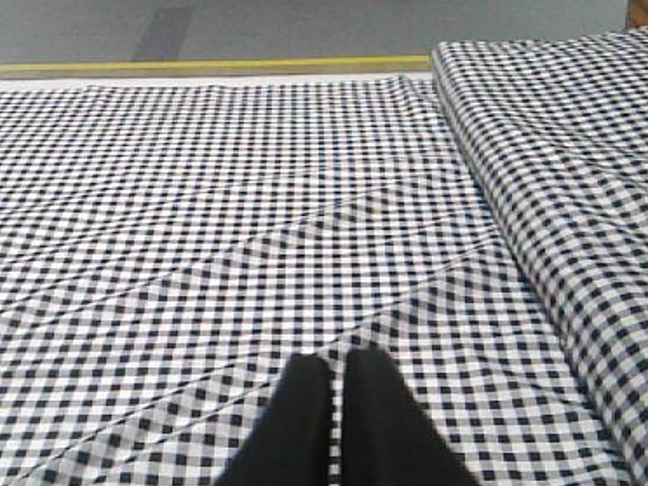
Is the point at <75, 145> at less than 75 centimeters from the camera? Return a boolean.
false
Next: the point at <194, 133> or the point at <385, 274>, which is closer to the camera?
The point at <385, 274> is closest.
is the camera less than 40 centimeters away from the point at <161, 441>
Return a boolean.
false
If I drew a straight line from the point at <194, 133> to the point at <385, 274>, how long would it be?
It comes to 49.2 centimeters.
